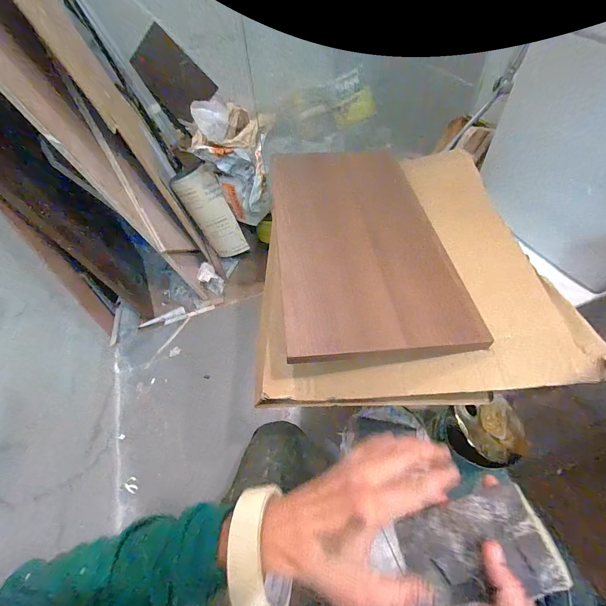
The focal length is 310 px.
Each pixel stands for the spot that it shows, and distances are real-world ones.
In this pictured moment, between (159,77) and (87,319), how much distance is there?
3.497ft

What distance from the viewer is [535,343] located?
1.309 ft

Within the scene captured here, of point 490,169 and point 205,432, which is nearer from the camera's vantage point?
point 490,169

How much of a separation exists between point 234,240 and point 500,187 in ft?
2.883

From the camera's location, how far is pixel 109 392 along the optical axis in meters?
0.947

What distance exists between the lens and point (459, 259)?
0.485 m

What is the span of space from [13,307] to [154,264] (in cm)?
64.3

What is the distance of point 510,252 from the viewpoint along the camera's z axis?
474mm

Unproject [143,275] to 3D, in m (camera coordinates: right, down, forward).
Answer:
(-0.617, -0.107, 1.195)

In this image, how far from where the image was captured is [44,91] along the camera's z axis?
689 mm

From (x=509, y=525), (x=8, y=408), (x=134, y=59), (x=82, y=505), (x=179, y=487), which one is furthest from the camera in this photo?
(x=134, y=59)

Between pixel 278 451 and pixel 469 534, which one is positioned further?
pixel 278 451

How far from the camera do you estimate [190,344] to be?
1.061 m

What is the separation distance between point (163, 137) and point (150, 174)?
1.434ft

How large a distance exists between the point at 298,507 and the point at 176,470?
0.715 metres

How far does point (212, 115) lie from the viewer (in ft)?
3.281

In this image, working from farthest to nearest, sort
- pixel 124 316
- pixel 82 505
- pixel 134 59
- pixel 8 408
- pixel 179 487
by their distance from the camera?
pixel 134 59 > pixel 124 316 > pixel 179 487 > pixel 82 505 > pixel 8 408

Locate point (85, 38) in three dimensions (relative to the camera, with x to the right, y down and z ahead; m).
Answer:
(-0.748, -0.907, 1.063)

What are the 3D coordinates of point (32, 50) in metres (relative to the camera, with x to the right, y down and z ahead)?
(-0.571, -0.533, 0.654)

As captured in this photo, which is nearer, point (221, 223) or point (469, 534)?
point (469, 534)

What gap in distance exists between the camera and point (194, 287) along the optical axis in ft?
3.707

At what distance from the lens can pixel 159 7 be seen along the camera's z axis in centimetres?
122.2

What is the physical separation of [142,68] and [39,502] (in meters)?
1.482
